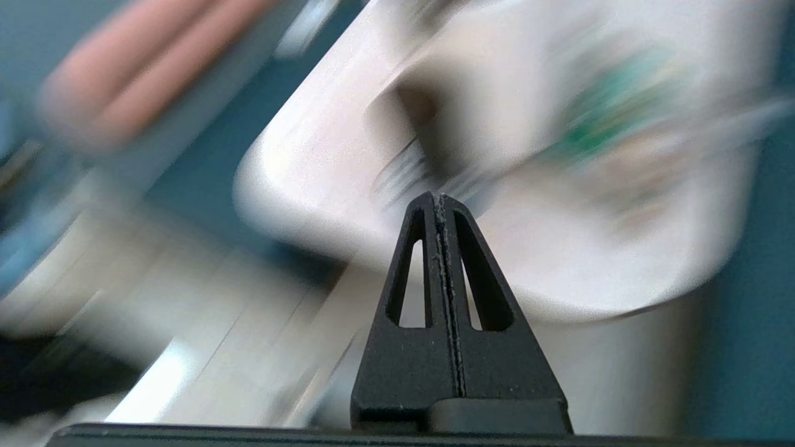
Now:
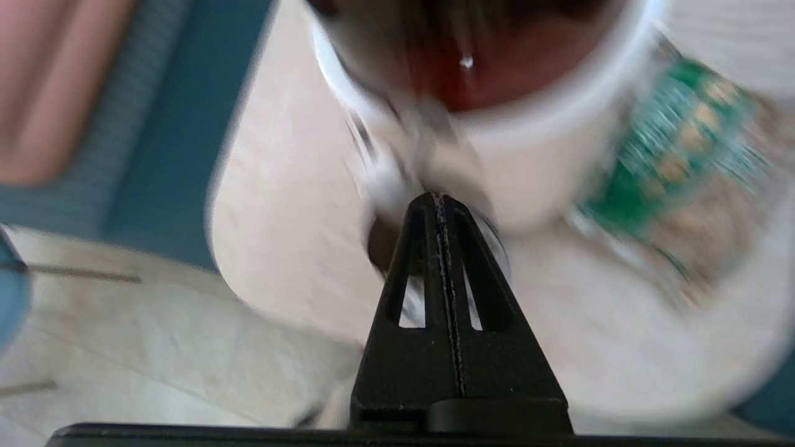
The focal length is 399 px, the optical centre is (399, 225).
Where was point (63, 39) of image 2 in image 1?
[181, 44]
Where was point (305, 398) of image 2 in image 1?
[269, 416]
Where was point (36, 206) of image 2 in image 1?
[107, 157]
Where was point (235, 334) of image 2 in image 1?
[221, 341]
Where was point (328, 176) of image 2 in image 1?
[356, 130]
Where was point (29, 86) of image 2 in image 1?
[144, 66]
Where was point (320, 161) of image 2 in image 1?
[353, 121]
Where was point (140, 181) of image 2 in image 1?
[193, 166]
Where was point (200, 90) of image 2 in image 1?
[266, 108]
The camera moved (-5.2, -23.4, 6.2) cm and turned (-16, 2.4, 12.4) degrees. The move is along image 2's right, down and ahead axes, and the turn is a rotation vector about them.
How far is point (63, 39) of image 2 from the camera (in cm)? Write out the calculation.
Match in image 1: (181, 44)
Lens distortion: small
Without the rotation = (181, 44) rotated by (16, -2.4, -12.4) degrees = (63, -52)
Disparity in y = -52 - 39 = -91 px
Pixels from centre = -52 - 225 = -277 px
Depth = (focal length * move down - pixels from centre * move ahead) / disparity = (399 * (-23.4) - (-277) * 6.2) / (-91) = (-9336.6 - (-1717.4)) / (-91) = -7619.2 / (-91) = 83.7 cm
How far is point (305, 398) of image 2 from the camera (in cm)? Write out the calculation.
Match in image 1: (269, 416)
Lens distortion: small
Without the rotation = (269, 416) rotated by (16, -2.4, -12.4) degrees = (293, 317)
Disparity in y = 317 - 398 = -81 px
Pixels from centre = 317 - 225 = 92 px
Depth = (focal length * move down - pixels from centre * move ahead) / disparity = (399 * (-23.4) - 92 * 6.2) / (-81) = (-9336.6 - 570.4) / (-81) = -9907 / (-81) = 122.3 cm
